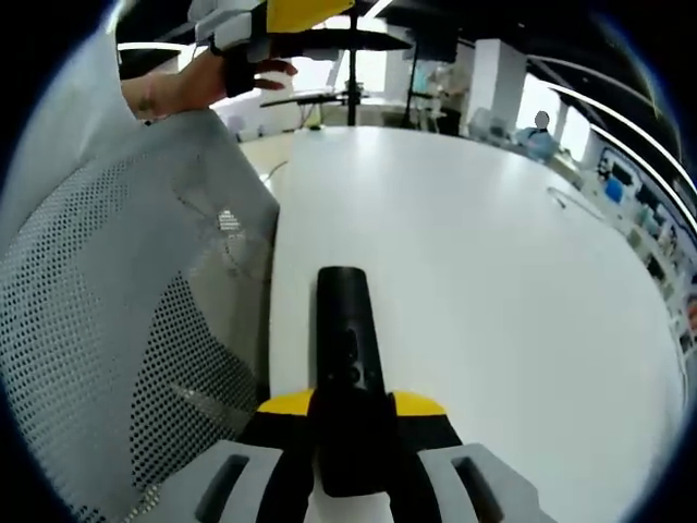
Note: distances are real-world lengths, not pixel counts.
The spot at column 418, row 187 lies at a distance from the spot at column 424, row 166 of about 11.3 centimetres.
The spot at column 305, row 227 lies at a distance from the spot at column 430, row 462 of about 22.0 centimetres.
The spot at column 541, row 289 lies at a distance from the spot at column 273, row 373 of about 26.0 centimetres.
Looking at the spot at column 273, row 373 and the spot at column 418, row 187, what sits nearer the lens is the spot at column 273, row 373.
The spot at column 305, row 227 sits 22.7 centimetres from the camera.
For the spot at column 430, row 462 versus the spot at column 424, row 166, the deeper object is the spot at column 424, row 166.
